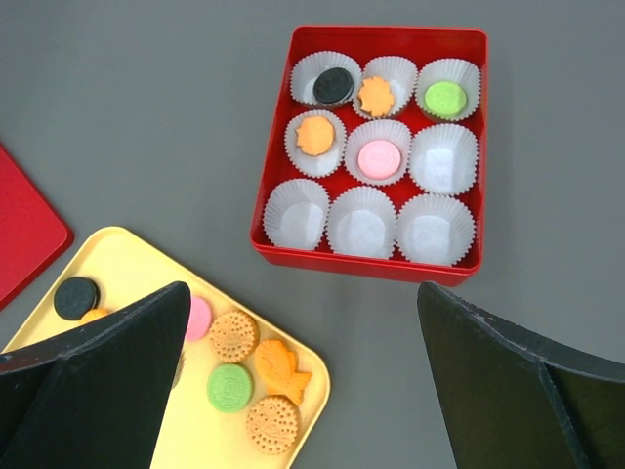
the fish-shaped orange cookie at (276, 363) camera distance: 34.6 centimetres
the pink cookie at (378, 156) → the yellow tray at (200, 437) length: 32.4 centimetres
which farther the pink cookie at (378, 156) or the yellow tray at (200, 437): the pink cookie
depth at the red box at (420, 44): 40.8 centimetres
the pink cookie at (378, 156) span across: 4.5 centimetres
